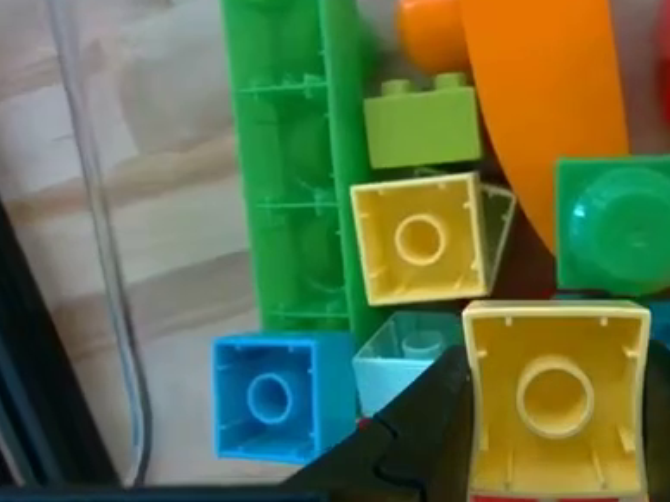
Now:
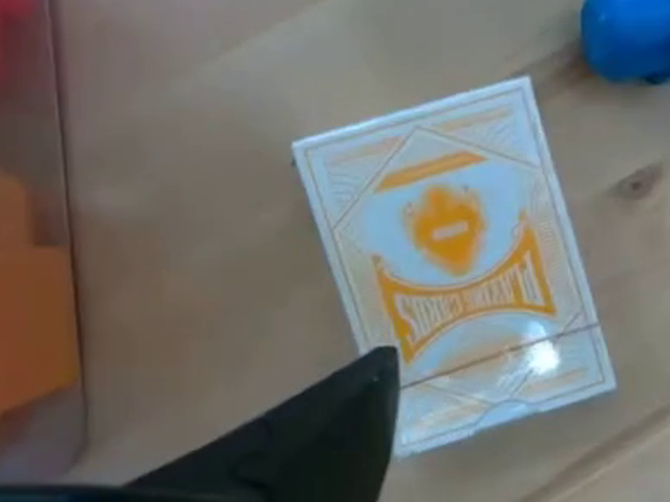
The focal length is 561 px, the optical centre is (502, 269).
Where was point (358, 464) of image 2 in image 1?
on the gripper
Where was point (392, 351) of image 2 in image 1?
on the gripper
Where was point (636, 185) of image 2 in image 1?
out of view
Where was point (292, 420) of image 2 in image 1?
on the gripper
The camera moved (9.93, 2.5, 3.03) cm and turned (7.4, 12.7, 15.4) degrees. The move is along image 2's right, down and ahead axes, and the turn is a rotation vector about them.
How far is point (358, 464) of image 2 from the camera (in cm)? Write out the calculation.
Same point in image 1: it moves with the camera, so can't triangulate
Depth by eye ≈ 8.4 cm
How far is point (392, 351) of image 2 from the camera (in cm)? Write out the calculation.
Same point in image 1: it moves with the camera, so can't triangulate
Depth by eye ≈ 10.6 cm
